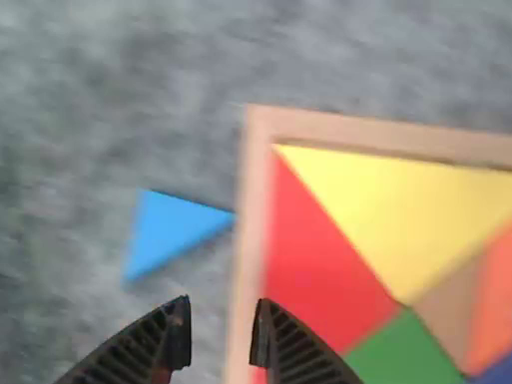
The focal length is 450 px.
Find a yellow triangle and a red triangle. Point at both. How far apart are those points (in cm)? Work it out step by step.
Yellow triangle: pixel (416, 216), depth ≈ 16.4 cm
Red triangle: pixel (316, 274), depth ≈ 17.1 cm
Gap across the image ≈ 4.1 cm
Depth gap = 17.1 - 16.4 = 0.7 cm
Straight-line distance = sqrt(gap across the image^2 + depth gap^2) = sqrt(4.1^2 + 0.7^2) = 4.2 cm
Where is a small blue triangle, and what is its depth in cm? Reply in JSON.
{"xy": [170, 224], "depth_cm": 17.7}
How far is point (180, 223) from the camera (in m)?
0.177
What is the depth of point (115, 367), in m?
0.097
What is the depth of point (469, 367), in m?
0.170
